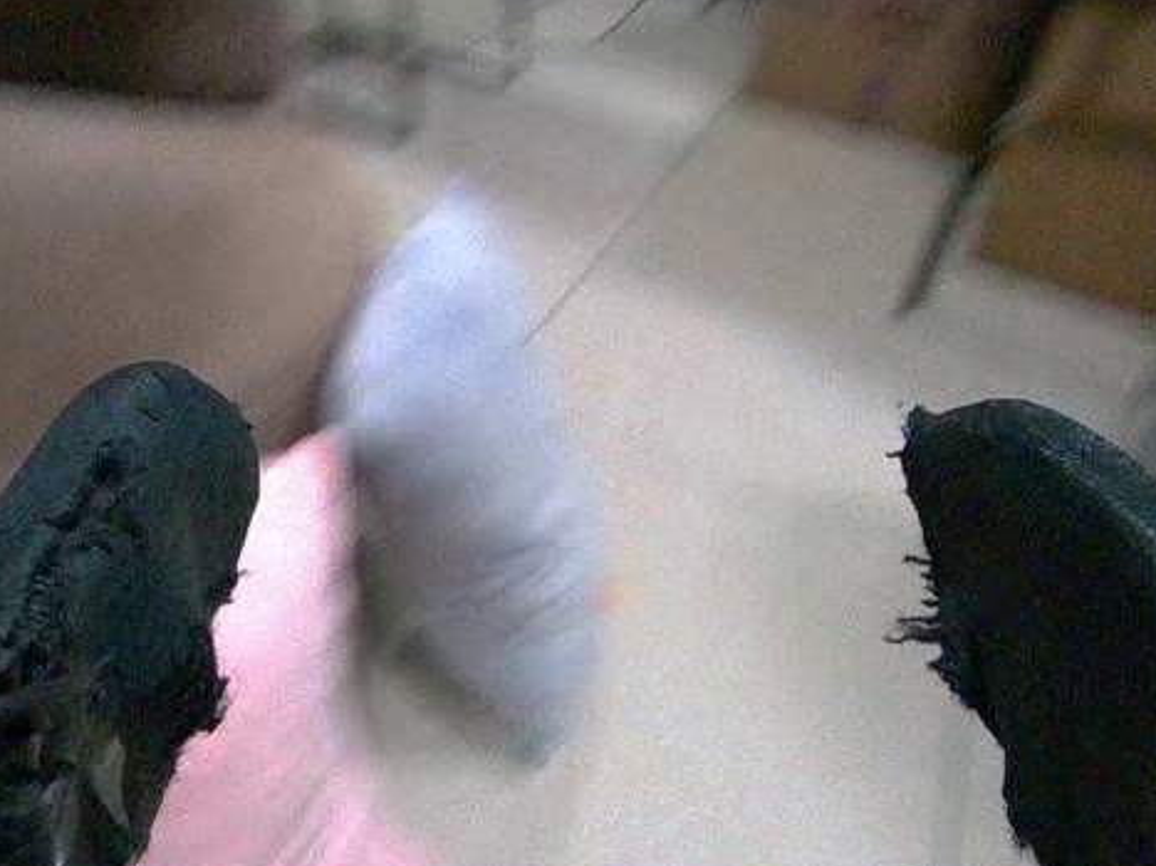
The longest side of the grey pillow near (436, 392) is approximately 40 centimeters.
